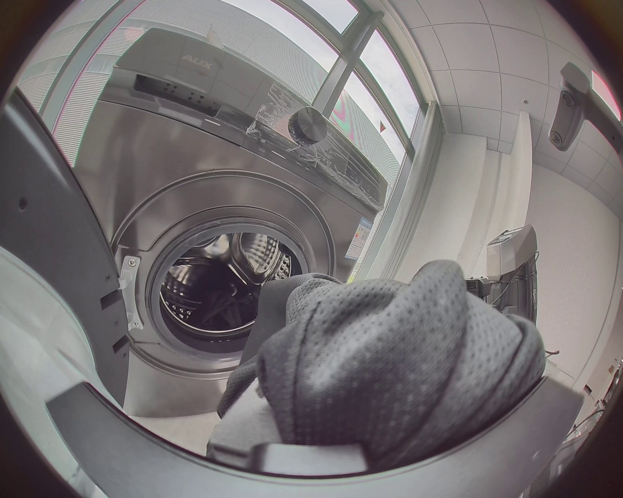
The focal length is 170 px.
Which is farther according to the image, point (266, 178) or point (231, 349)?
point (231, 349)

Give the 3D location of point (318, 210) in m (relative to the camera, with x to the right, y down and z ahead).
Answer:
(0.012, -0.071, 0.310)

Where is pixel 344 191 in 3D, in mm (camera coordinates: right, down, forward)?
(67, -116, 325)

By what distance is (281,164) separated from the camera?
23.3cm

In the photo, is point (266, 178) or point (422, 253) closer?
point (266, 178)

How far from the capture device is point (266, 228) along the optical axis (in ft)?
0.868

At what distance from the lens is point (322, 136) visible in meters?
0.238

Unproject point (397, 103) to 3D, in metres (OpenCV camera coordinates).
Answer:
(0.977, -1.650, 1.403)

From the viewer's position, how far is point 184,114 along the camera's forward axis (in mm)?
133

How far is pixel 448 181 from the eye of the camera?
6.097ft

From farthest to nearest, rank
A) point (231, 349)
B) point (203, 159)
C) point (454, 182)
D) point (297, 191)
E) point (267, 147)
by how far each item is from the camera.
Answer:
point (454, 182) → point (231, 349) → point (297, 191) → point (267, 147) → point (203, 159)

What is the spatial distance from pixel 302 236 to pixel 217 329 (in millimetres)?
320

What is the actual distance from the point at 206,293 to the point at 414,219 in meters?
2.356

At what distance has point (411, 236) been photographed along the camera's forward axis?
212.5 cm

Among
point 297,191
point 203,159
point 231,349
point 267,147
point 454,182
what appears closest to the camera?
point 203,159

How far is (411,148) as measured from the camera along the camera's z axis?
1.771m

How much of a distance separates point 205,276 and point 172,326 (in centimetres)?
23.4

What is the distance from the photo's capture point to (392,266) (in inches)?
81.84

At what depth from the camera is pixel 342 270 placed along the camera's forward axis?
428 mm

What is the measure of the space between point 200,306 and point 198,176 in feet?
1.205

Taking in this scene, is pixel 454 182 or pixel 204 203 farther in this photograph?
pixel 454 182

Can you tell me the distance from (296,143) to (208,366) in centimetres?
46.6

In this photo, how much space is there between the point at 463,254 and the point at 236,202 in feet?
8.420
